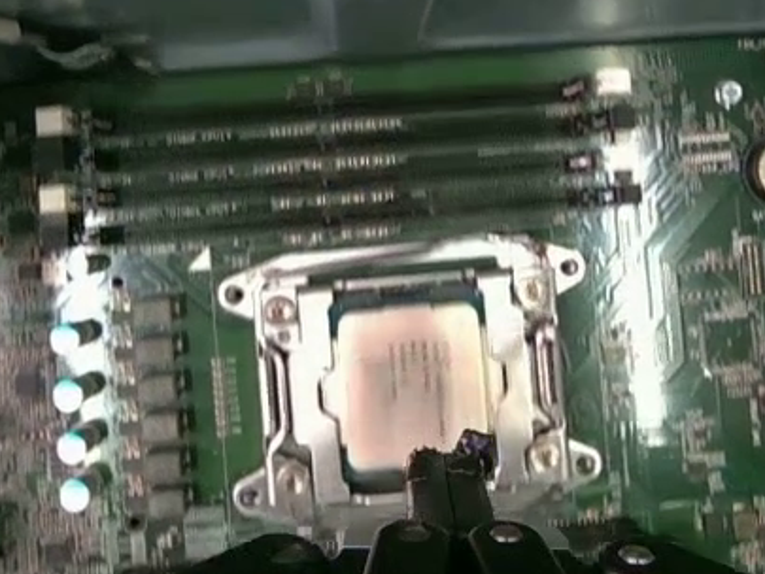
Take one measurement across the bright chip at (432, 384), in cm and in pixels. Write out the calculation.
Actual span ≈ 3.9 cm
Edges: (347, 392), (488, 380)
Apparent span = sqrt((488 - 347)^2 + (392 - 380)^2) = 142 px
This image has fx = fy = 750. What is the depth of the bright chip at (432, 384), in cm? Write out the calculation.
Distance from the camera = focal length * actual span / apparent span = 750 * 3.9 / 142 = 20.6 cm
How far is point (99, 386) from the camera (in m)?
0.21
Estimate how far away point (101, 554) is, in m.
0.21
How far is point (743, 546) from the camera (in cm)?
21.6
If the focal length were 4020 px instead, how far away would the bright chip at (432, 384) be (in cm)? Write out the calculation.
Distance from the camera = focal length * actual span / apparent span = 4020 * 3.9 / 142 = 110.4 cm
